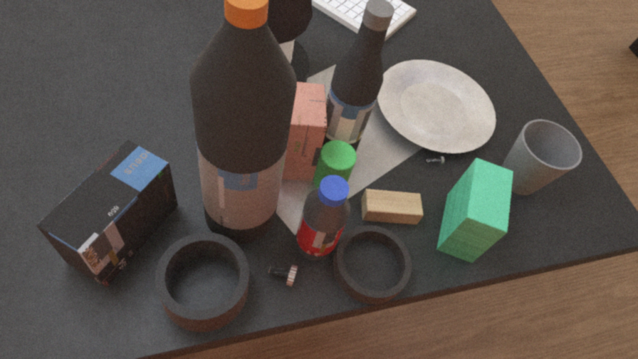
The plate seen at (436, 106) is farther from the camera than the box seen at (112, 213) by 27.9 cm.
Between point (211, 200) and point (43, 169), the one that comes first in depth is point (211, 200).
Depth-wise, of point (347, 278) and point (553, 289), the nearer is point (347, 278).
The photo places the cylinder seen at (335, 161) at a depth of 55.0 cm.
Of point (423, 87) and the bottle seen at (358, 77), the one farther from the camera is point (423, 87).
Given point (178, 3) and point (469, 278), the farther one from the lens is point (178, 3).
